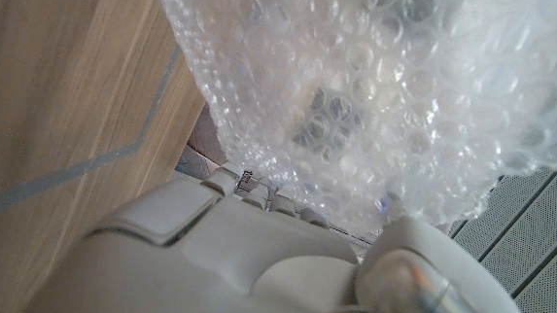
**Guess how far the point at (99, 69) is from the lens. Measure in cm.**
20.5 cm

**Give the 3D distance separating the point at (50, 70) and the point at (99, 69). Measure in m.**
0.043 m

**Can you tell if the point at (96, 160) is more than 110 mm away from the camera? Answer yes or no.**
Yes

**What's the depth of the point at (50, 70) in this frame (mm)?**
165 mm

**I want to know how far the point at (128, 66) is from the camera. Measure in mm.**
238 mm

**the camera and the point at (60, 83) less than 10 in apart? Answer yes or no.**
Yes

